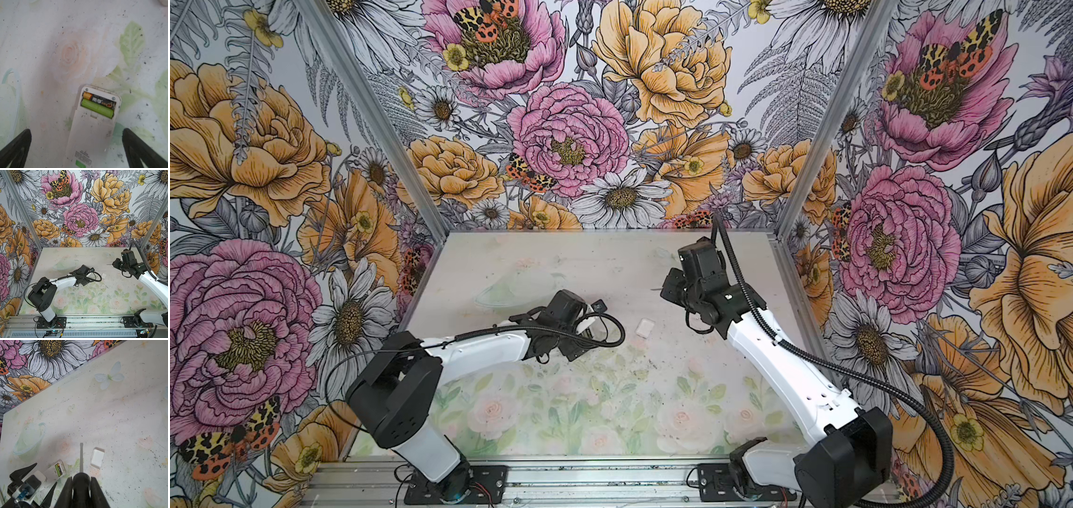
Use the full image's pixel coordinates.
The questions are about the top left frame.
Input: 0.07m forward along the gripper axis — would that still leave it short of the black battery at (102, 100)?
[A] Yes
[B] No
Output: [B] No
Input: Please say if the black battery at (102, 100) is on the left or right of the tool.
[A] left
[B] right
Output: [B] right
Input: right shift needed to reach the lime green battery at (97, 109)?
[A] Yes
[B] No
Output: [A] Yes
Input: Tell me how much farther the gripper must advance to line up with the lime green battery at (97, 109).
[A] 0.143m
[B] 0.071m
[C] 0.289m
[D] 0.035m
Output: [D] 0.035m
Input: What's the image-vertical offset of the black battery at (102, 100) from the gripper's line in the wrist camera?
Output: up: 0.008m
